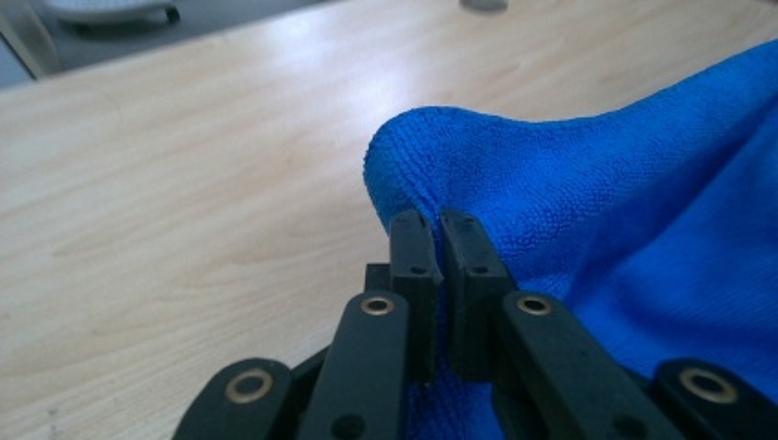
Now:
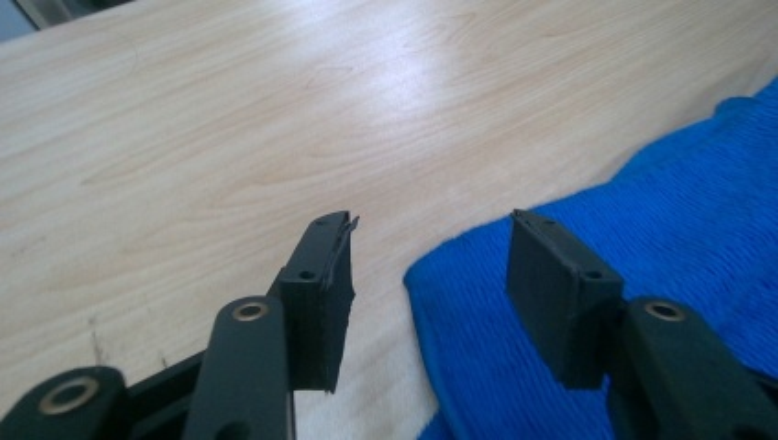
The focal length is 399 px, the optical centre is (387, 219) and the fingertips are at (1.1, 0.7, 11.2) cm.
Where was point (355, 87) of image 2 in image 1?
[336, 163]
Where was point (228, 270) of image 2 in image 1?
[201, 356]
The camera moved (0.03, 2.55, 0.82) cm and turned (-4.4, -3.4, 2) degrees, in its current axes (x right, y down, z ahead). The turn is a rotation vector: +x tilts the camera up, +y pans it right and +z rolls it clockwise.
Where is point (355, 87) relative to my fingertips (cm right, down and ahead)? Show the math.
In image 1: (336, 163)
Lens distortion: small
Without the rotation = (336, 163) rotated by (4.4, 3.4, -2) degrees = (357, 133)
Disparity in y = 133 - 87 = 46 px
Pixels from centre = 133 - 219 = -86 px
Depth = (focal length * move down - pixels from centre * move ahead) / disparity = (399 * 2.55 - (-86) * 0.82) / 46 = (1017.45 - (-70.52)) / 46 = 1087.97 / 46 = 23.7 cm
Right of the camera = (x - centre x) * depth / focal length = (355 - 387) * 23.7 / 399 = -1.9 cm
Down from the camera = (y - centre y) * depth / focal length = (87 - 219) * 23.7 / 399 = -7.8 cm
Offset = (right, down, depth) - fingertips = (-1.9, -7.8, 23.7) - (1.1, 0.7, 11.2) = (-3.0, -8.5, 12.5) cm
Would closing now pinch that exact spot? no
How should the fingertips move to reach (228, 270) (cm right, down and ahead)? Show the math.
In image 1: (201, 356)
Lens distortion: small
Without the rotation = (201, 356) rotated by (4.4, 3.4, -2) degrees = (237, 325)
Disparity in y = 325 - 270 = 55 px
Pixels from centre = 325 - 219 = 106 px
Depth = (focal length * move down - pixels from centre * move ahead) / disparity = (399 * 2.55 - 106 * 0.82) / 55 = (1017.45 - 86.92) / 55 = 930.53 / 55 = 16.9 cm
Right of the camera = (x - centre x) * depth / focal length = (228 - 387) * 16.9 / 399 = -6.7 cm
Down from the camera = (y - centre y) * depth / focal length = (270 - 219) * 16.9 / 399 = 2.2 cm
Offset = (right, down, depth) - fingertips = (-6.7, 2.2, 16.9) - (1.1, 0.7, 11.2) = (-7.8, 1.5, 5.7) cm
Would closing now pinch that exact spot? no
